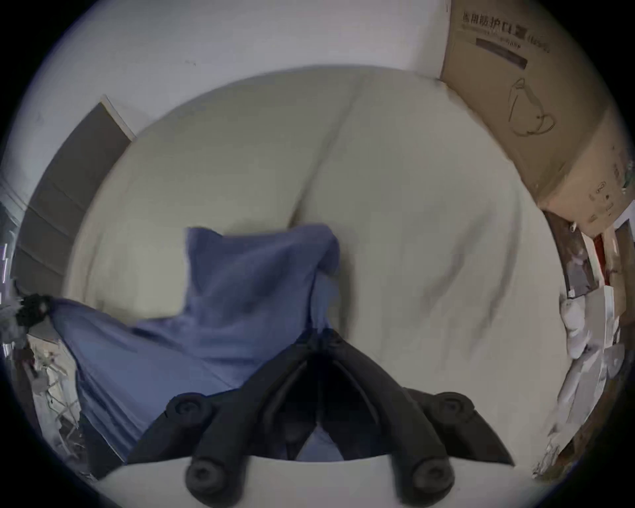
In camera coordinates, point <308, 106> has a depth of 277 mm.
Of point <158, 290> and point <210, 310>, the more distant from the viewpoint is point <158, 290>.
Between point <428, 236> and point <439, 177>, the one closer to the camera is point <428, 236>.
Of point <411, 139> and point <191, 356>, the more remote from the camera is point <411, 139>.
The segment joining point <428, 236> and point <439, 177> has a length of 92 mm.
